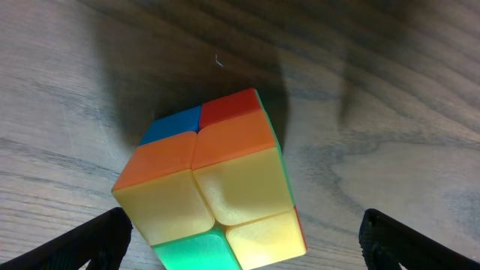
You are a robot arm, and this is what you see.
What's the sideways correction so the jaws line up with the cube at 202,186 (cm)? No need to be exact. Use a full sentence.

With respect to the gripper tips, the lateral displacement of the cube at 202,186 is 1 cm to the left.

